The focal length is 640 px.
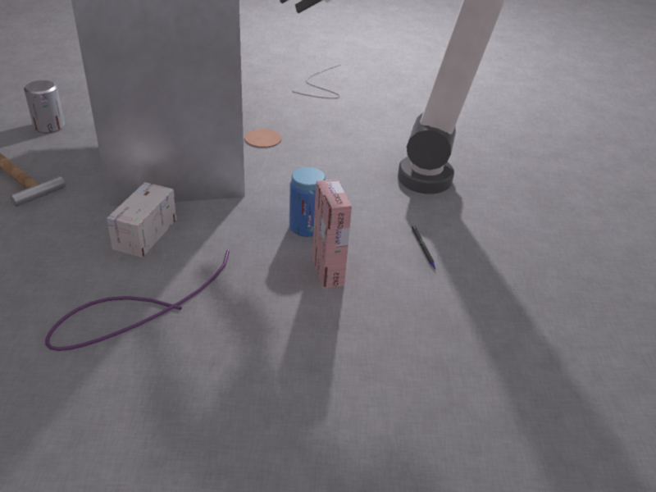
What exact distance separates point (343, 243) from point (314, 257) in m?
0.12

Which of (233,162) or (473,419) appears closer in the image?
(473,419)

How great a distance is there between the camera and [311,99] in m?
1.83

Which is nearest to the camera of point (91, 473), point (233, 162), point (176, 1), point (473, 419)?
point (91, 473)

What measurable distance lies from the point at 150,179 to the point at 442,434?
788 mm

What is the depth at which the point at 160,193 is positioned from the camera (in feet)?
4.18

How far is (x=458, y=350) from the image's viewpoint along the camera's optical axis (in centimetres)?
108.9

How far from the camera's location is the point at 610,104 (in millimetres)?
1915

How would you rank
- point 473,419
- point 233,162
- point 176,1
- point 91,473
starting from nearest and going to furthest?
point 91,473
point 473,419
point 176,1
point 233,162

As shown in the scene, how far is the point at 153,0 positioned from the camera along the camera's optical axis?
1.13 metres

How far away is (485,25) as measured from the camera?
1247 millimetres

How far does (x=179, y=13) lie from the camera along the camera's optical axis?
3.776ft

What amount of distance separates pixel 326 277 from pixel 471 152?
2.151ft

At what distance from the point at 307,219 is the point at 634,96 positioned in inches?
49.85

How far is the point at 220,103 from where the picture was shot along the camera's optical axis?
50.11 inches

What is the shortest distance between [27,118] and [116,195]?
0.49 meters

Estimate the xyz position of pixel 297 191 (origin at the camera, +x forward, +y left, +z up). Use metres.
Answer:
(1.251, 0.060, 0.106)

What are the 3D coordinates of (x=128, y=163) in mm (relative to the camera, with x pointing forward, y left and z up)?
(1310, 408, 168)

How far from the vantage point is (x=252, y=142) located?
5.273 feet

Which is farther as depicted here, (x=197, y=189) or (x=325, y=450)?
(x=197, y=189)

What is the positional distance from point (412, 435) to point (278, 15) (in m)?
1.85

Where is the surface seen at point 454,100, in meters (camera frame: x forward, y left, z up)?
(1.349, -0.266, 0.306)
